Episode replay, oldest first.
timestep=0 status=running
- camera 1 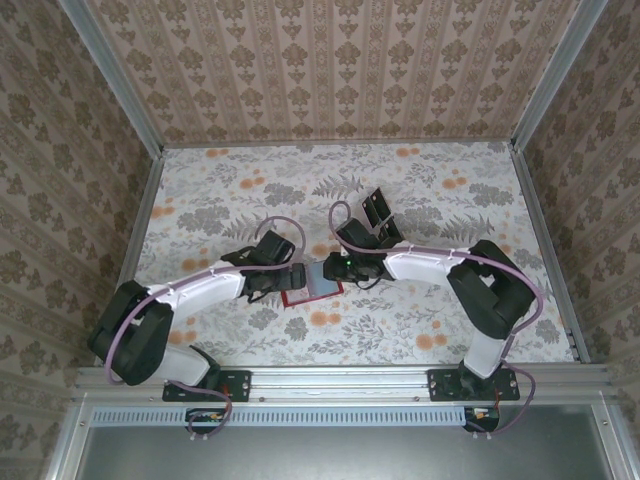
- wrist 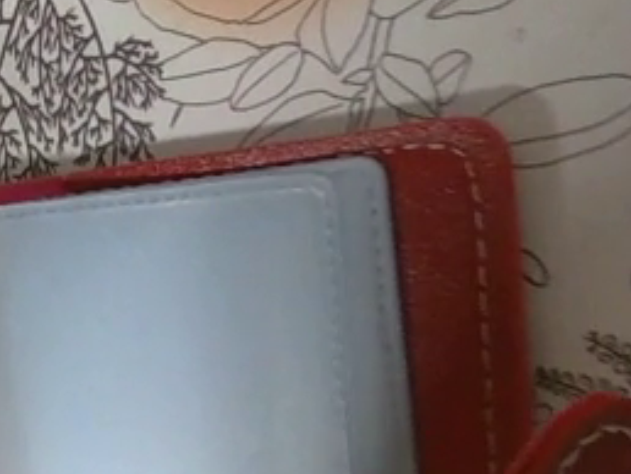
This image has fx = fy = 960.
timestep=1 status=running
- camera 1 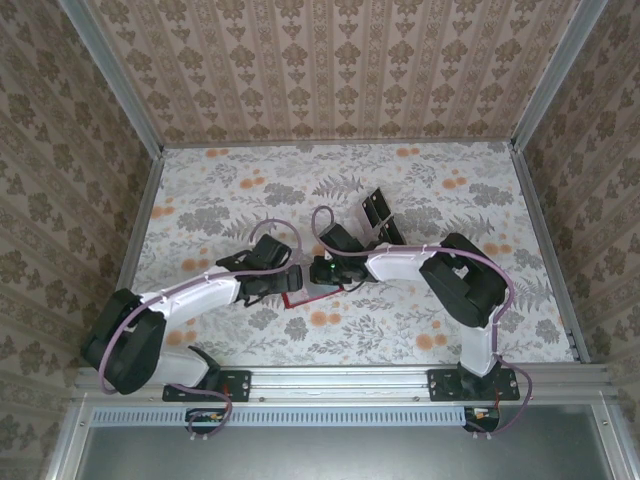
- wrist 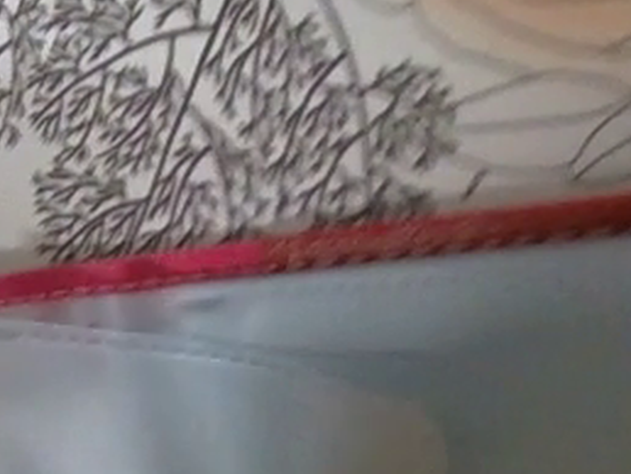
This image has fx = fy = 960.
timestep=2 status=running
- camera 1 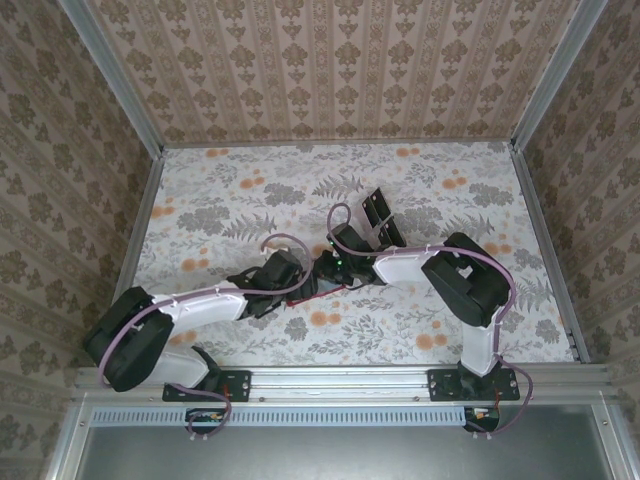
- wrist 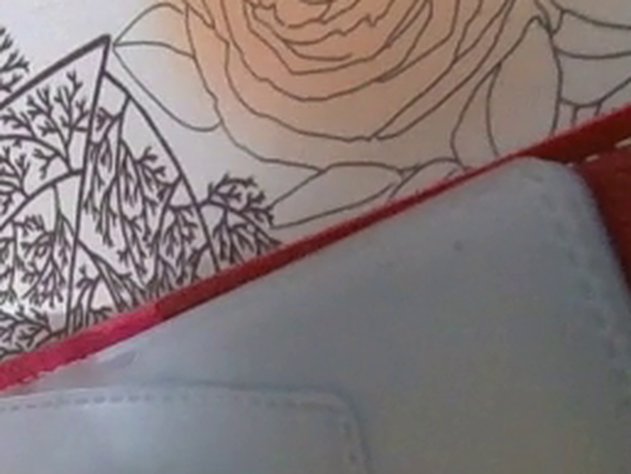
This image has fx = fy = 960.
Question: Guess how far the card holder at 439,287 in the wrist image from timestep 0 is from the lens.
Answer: 105 millimetres.

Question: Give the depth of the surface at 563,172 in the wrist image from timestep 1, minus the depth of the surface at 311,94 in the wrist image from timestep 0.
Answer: -34 millimetres.

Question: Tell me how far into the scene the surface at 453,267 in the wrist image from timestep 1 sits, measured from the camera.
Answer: 83 millimetres.

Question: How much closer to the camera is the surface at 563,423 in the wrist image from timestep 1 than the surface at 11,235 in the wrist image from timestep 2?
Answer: 33 millimetres.

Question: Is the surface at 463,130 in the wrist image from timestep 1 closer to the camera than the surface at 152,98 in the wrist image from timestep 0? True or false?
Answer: True.

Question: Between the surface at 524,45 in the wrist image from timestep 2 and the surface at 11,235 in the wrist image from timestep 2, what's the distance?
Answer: 66 millimetres.

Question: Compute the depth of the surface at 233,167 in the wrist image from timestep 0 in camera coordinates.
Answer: 117 millimetres.

